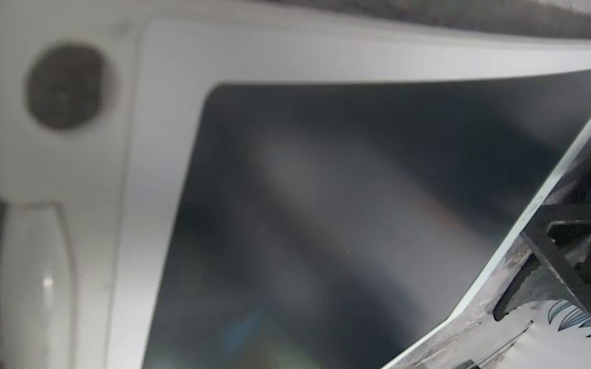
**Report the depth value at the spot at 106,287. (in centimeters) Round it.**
Around 6 cm.

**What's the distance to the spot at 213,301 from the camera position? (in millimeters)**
Around 86 mm.

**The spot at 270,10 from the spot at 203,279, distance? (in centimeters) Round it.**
Around 4 cm.

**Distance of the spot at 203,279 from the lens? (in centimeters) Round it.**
Around 8 cm.

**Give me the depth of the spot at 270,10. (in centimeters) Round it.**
Around 6 cm.

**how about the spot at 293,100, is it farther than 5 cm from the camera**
Yes.

